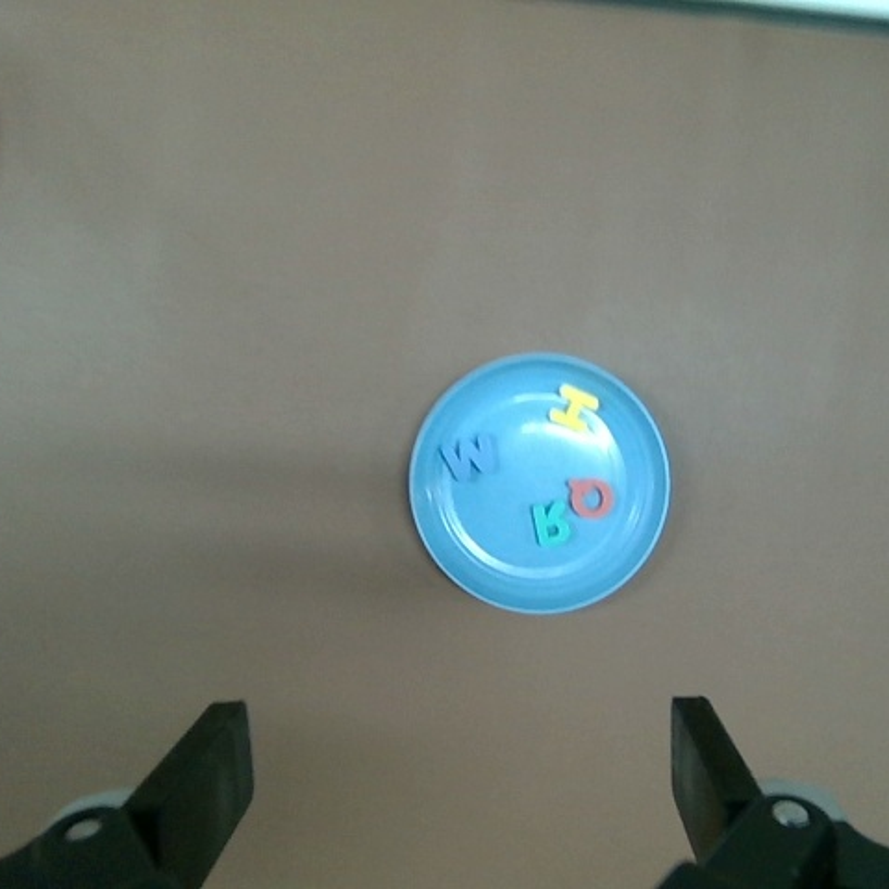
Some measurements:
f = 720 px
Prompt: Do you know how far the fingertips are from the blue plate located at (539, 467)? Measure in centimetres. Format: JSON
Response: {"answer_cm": 40.3}

